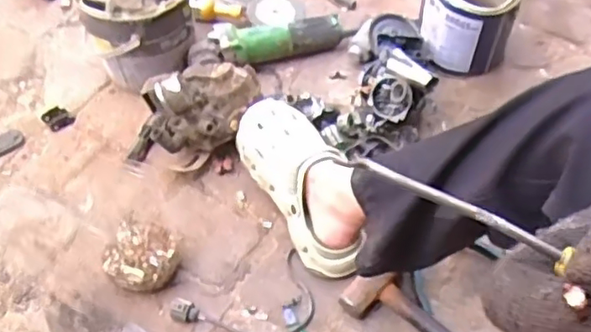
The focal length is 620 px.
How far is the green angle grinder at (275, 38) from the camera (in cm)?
100.9
